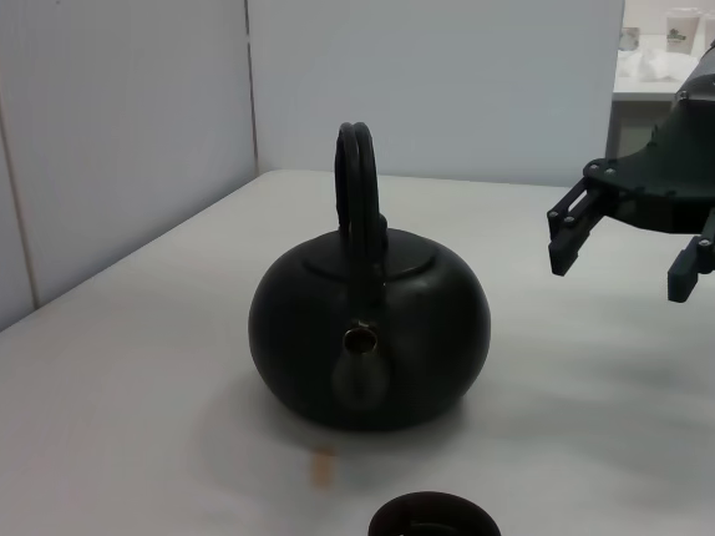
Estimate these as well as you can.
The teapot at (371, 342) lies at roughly 14.3 inches from the camera.
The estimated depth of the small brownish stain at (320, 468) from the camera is 15.0 inches.
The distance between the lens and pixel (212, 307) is 22.2 inches.
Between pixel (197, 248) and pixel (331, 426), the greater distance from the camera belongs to pixel (197, 248).
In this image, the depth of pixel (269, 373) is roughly 16.2 inches.
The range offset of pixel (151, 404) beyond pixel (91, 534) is 3.9 inches.
